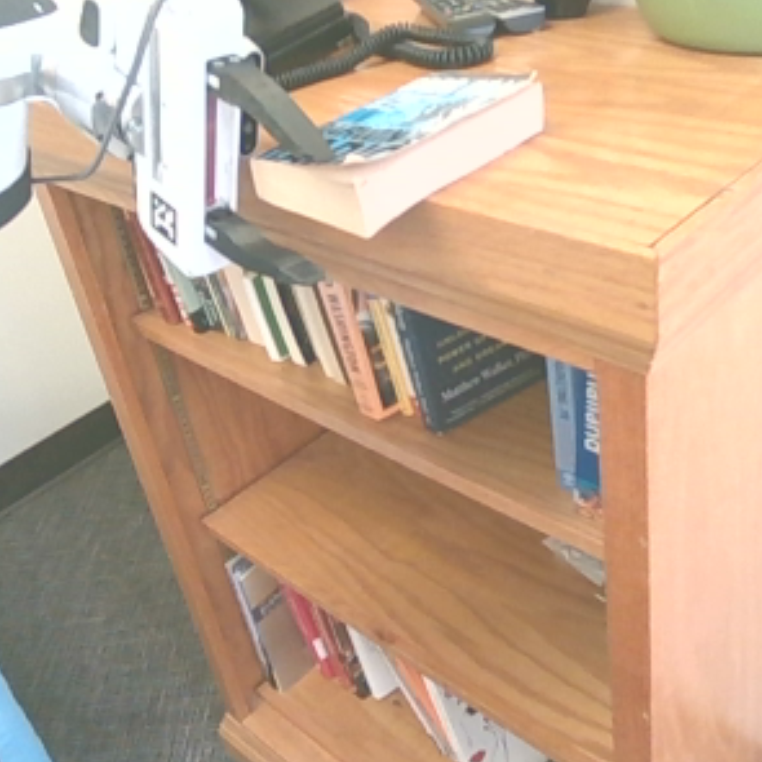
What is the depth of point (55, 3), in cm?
68.1
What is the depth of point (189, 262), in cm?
70.5
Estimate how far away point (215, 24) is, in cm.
59.9
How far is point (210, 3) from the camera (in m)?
0.593
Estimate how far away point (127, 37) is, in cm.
63.5
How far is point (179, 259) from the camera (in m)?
0.715
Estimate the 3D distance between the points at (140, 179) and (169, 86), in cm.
9.4
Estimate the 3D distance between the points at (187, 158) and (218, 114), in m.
0.034
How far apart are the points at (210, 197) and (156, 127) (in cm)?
5.6
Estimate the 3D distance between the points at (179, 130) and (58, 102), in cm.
11.1
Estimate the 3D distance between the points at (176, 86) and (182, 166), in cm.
5.5
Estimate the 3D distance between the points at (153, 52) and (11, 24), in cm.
9.8
